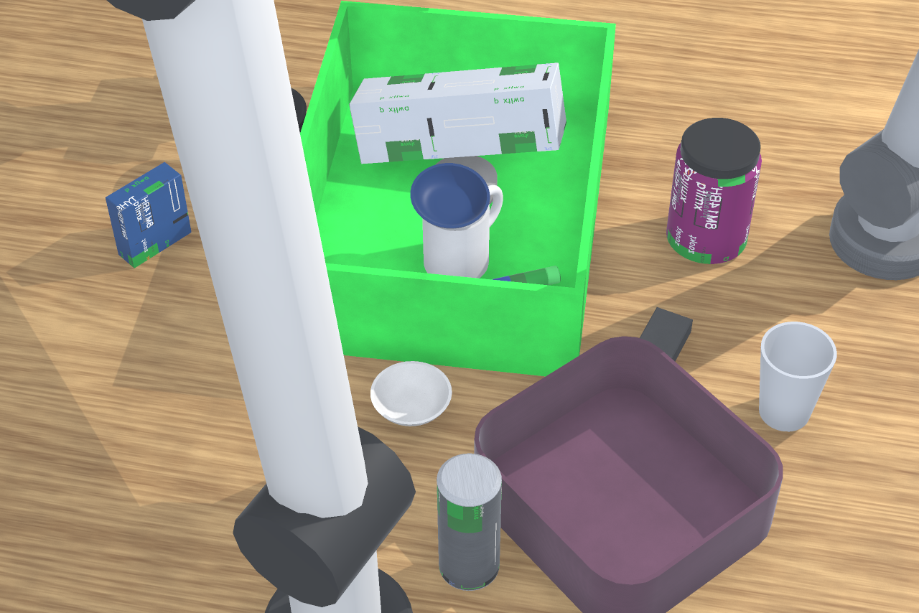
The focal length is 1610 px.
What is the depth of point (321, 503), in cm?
115.2
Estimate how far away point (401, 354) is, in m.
1.56
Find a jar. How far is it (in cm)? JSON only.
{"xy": [714, 190], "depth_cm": 157.1}
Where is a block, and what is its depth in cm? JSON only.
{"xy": [668, 331], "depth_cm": 156.5}
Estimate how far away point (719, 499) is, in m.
1.45
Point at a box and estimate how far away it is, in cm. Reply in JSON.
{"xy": [148, 214], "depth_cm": 162.5}
